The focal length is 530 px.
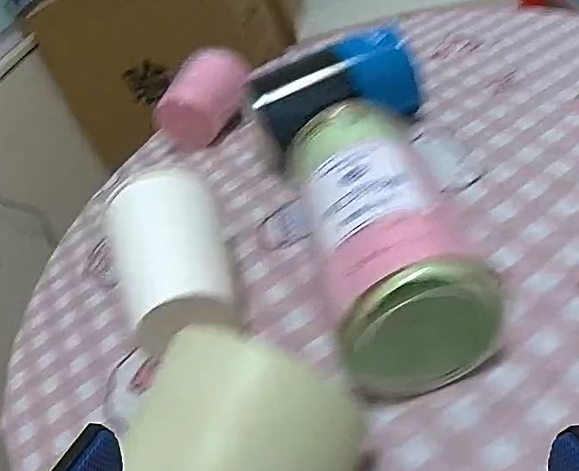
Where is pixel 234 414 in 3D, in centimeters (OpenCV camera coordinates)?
(-1.6, 5.1, 14.6)

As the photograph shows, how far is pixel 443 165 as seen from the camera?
314mm

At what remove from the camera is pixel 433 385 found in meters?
0.204

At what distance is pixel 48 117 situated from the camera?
110.6 cm

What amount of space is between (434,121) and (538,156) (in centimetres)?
8.4

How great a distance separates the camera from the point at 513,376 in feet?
0.650

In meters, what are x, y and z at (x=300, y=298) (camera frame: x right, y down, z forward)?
(0.006, 0.033, 0.275)

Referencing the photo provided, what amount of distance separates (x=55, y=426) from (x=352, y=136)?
8.88 inches

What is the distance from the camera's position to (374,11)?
1457 mm

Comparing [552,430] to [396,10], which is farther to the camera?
[396,10]

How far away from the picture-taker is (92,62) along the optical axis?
3.559 ft

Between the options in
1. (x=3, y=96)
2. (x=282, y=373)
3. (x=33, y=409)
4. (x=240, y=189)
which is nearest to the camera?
(x=282, y=373)

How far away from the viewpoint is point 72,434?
0.851ft

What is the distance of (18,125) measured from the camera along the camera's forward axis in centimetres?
101.1

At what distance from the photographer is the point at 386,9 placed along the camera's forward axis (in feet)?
4.750

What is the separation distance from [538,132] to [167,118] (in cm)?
28.6

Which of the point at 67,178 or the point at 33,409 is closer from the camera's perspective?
the point at 33,409

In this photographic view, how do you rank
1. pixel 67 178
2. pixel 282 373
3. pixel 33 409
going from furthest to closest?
pixel 67 178 → pixel 33 409 → pixel 282 373

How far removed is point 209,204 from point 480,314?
6.30 inches

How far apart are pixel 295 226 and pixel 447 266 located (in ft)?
0.510

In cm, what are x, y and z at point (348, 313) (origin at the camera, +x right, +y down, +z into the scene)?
(2.0, 2.7, 18.2)

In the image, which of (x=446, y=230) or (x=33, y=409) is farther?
(x=33, y=409)
